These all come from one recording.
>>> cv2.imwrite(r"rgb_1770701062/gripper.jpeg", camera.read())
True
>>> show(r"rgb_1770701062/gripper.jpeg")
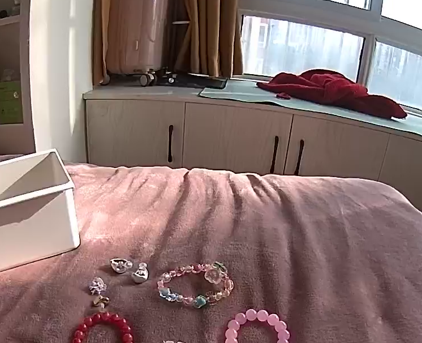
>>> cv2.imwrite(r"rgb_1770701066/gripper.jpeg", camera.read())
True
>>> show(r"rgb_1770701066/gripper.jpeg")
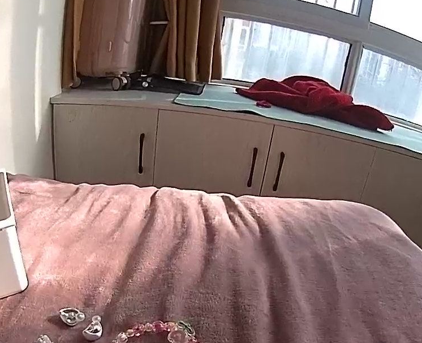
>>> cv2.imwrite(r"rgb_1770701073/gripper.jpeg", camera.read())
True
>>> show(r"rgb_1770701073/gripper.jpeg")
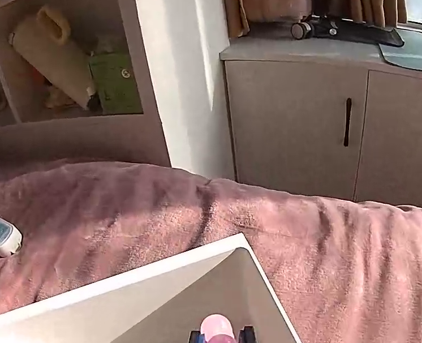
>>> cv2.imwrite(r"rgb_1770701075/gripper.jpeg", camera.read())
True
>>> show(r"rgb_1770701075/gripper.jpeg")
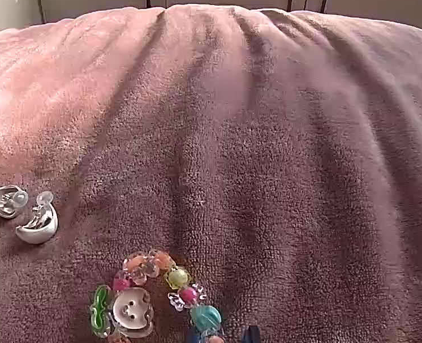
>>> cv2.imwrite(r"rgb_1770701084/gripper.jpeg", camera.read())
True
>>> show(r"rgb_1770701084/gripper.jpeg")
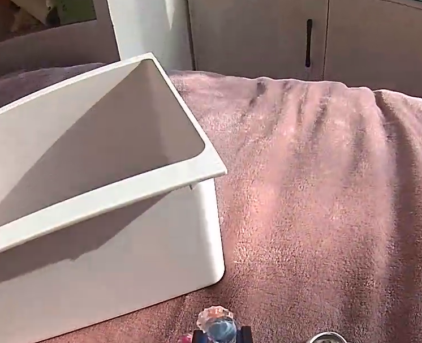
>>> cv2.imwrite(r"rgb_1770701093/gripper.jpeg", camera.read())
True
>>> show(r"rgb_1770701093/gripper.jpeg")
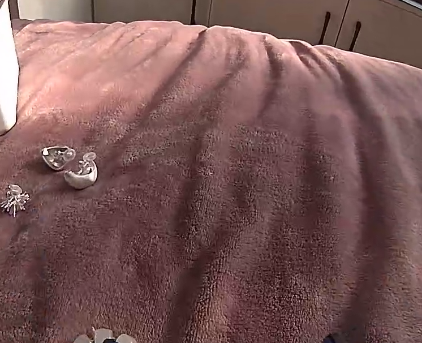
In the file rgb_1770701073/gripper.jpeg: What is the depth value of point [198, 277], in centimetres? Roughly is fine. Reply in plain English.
The camera sees point [198, 277] at a depth of 28 centimetres.

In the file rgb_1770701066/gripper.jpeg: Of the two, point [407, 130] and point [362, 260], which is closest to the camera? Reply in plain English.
Comparing how far point [407, 130] and point [362, 260] are from the camera, the nearer is point [362, 260].

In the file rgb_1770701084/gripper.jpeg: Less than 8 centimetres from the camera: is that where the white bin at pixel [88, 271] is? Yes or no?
No

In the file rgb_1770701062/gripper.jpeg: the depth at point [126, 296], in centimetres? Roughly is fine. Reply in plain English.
Measured from the camera, point [126, 296] is 36 centimetres away.

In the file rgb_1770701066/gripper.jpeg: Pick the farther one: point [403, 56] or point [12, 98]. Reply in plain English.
Looking at point [403, 56] and point [12, 98], the one further back is point [403, 56].

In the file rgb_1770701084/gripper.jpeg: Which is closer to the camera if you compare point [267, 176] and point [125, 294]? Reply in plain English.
Of point [267, 176] and point [125, 294], the one in front from the camera's view is point [125, 294].

